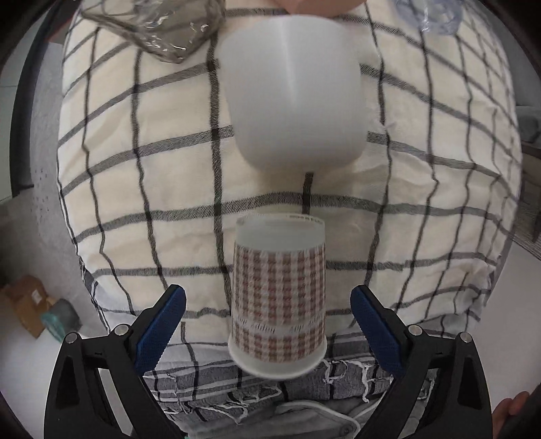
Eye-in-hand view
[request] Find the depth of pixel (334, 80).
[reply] 6 centimetres
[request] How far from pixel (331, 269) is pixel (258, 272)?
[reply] 8 centimetres
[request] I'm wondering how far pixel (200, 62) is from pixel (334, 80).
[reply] 10 centimetres
